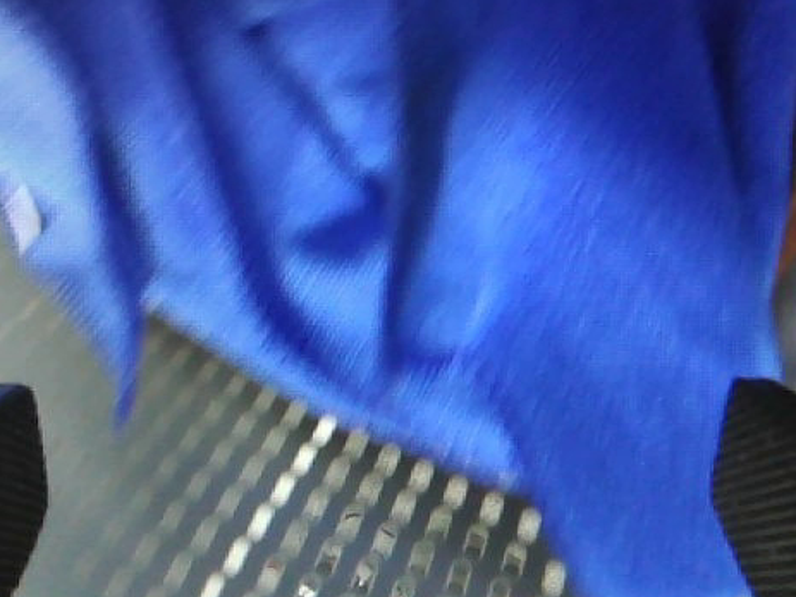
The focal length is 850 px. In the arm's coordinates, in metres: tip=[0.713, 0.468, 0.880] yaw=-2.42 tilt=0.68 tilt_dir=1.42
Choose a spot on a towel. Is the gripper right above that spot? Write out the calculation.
Towel: at (521, 190)
Where the gripper would land: (550, 199)
Gap right in the picture ≈ -0.006 m
Gap up in the picture ≈ 0.000 m
Picture right, in the arm's axes = (cos(yaw), sin(yaw)) = (cos(-2.42), sin(-2.42)) = (-0.751, -0.661)
Picture up, in the arm's axes = (-sin(yaw), cos(yaw)) = (0.661, -0.751)
Move = gap right × picture right + gap up × picture up = -0.006 × (-0.751, -0.661) + 0.000 × (0.661, -0.751) = (0.005, 0.004) m
Target = tip + move = (0.713, 0.468) + (0.005, 0.004) = (0.718, 0.472) m
Length of the move = √(0.005² + 0.004²) = 0.006 m
Lined up (within 0.02 m)? 0.006 < 0.02, so yes
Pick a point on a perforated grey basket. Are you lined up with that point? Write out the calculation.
Perforated grey basket: at (351, 566)
Where the gripper would land: (550, 199)
Gap right in the picture ≈ -0.018 m
Gap up in the picture ≈ -0.110 m
Picture right, in the arm's axes = (cos(yaw), sin(yaw)) = (cos(-2.42), sin(-2.42)) = (-0.751, -0.661)
Picture up, in the arm's axes = (-sin(yaw), cos(yaw)) = (0.661, -0.751)
Move = gap right × picture right + gap up × picture up = -0.018 × (-0.751, -0.661) + (-0.110) × (0.661, -0.751) = (-0.059, 0.095) m
Target = tip + move = (0.713, 0.468) + (-0.059, 0.095) = (0.654, 0.563) m
Length of the move = √((-0.059)² + 0.095²) = 0.112 m
Lined up (within 0.02 m)? 0.112 ≥ 0.02, so no
